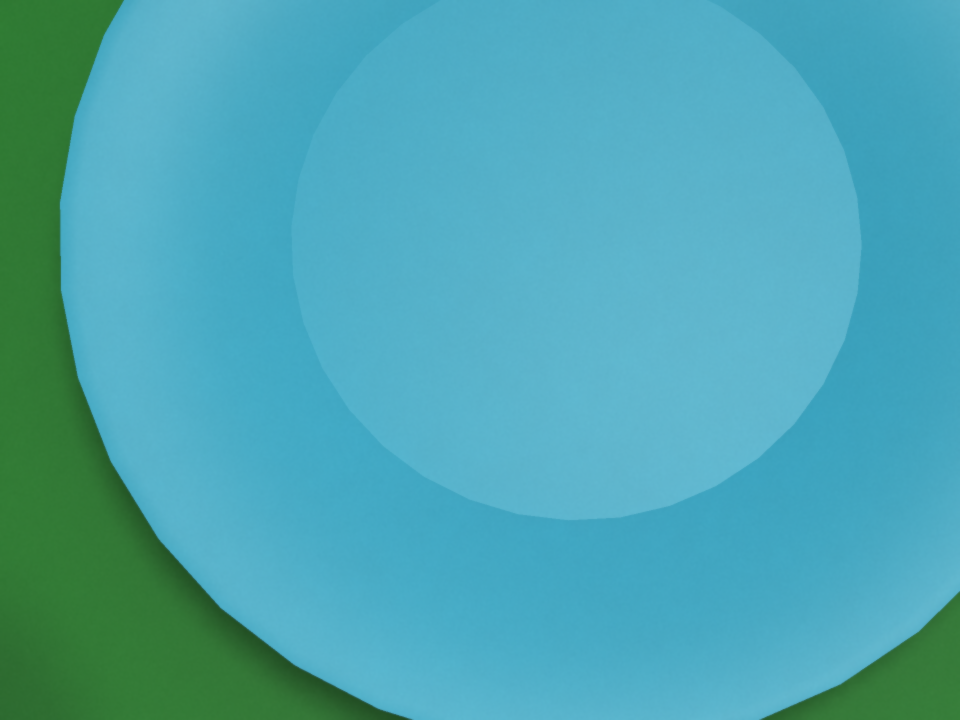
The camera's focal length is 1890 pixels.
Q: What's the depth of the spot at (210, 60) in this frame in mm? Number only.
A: 346
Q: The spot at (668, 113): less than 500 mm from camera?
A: yes
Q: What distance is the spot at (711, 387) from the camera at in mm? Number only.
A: 342
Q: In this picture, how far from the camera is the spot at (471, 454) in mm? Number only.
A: 340
